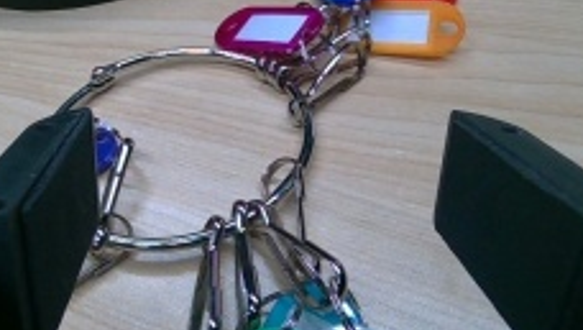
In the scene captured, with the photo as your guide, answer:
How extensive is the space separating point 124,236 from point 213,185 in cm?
3.2

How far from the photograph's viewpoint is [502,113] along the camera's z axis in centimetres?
18.7

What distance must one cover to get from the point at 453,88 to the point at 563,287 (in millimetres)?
128

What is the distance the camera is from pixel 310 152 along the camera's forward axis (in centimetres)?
16.9

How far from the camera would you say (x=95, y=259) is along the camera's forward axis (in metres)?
0.147

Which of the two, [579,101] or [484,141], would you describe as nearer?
[484,141]

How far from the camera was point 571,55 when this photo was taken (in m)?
0.206

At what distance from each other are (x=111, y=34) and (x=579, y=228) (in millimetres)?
189

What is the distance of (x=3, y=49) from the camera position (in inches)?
8.24

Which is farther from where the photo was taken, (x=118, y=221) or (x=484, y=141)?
(x=118, y=221)

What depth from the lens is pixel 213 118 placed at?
0.185m

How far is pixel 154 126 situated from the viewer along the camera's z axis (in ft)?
0.597

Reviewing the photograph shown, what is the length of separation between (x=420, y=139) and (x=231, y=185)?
61mm

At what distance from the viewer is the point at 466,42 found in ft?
0.691

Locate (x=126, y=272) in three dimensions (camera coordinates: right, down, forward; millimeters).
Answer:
(-44, 29, 146)

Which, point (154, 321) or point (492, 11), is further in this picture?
point (492, 11)

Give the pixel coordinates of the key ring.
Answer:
(205, 149)

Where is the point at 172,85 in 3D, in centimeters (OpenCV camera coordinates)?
(-4.3, -2.9, 19.5)
